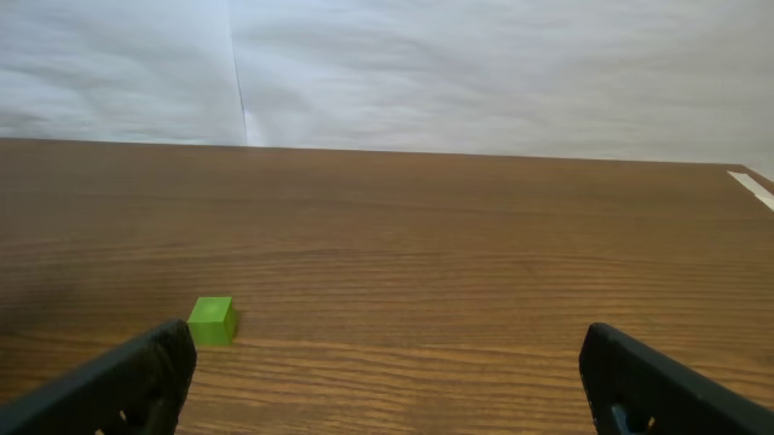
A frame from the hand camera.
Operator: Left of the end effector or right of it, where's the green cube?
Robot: Left
